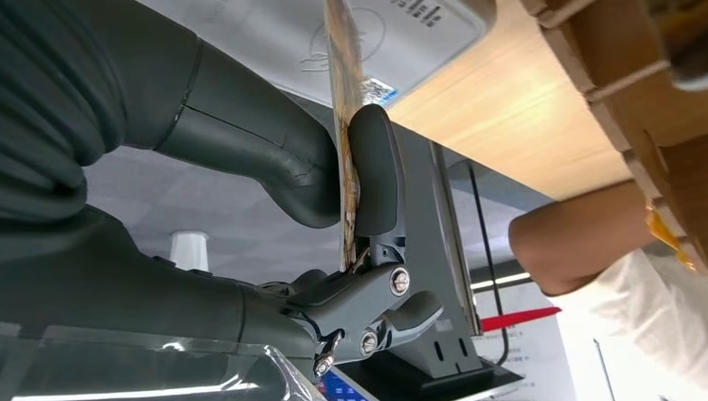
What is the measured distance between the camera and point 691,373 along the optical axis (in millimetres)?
458

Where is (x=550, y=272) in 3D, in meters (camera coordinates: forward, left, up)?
(0.469, -0.240, -0.087)

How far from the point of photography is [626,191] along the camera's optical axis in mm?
417

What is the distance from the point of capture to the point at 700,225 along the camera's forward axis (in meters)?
0.153

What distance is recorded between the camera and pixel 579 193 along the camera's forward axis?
447 millimetres

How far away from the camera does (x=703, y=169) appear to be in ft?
0.511

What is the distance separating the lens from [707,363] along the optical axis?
0.454m

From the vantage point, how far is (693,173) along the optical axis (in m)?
0.158

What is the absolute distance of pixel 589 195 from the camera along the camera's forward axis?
17.36 inches

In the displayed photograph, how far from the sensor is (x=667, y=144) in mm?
163
